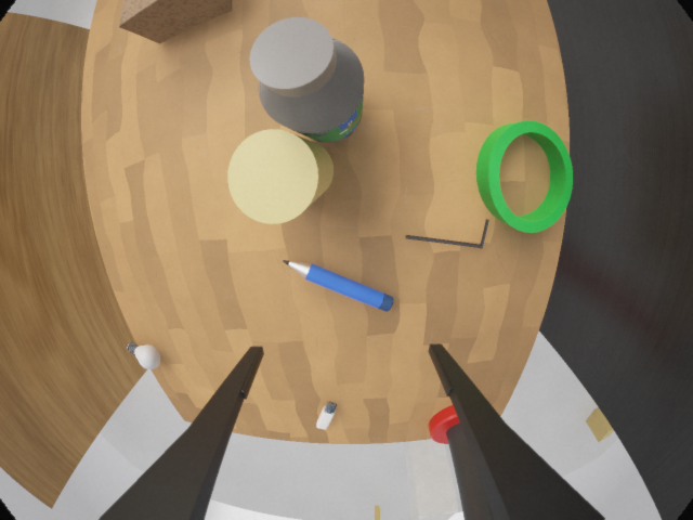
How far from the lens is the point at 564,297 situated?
0.449 metres

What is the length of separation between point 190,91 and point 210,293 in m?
0.204

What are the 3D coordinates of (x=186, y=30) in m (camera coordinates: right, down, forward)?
(-0.155, -0.222, 0.149)

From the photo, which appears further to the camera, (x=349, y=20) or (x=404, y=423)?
(x=404, y=423)

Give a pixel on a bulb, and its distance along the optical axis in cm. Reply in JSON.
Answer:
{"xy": [145, 354], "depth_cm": 26.3}

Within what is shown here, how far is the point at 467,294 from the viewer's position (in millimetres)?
236

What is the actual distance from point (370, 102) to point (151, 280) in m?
0.299

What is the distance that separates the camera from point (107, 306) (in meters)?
0.399

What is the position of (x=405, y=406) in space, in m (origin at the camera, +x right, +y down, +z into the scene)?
(0.077, 0.193, 0.300)

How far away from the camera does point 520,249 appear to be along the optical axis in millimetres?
217

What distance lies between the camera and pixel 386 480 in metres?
1.670

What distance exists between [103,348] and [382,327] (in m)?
0.584

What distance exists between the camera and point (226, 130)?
190 millimetres

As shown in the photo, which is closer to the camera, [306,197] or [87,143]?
[306,197]

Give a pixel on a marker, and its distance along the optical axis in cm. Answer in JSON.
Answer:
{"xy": [342, 285], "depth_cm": 22.2}

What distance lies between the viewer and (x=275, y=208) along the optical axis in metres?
0.131

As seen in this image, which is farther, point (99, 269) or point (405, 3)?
point (99, 269)

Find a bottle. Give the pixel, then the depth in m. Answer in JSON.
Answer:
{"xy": [301, 72], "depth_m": 0.071}

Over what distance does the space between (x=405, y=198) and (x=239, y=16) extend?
0.229 meters

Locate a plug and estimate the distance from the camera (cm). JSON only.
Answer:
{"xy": [326, 415], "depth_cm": 29.4}

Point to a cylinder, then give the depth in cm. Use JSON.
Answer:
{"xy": [277, 176], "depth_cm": 12.5}

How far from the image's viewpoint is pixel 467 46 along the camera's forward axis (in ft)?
0.501

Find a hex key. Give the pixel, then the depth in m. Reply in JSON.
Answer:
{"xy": [453, 242], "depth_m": 0.215}
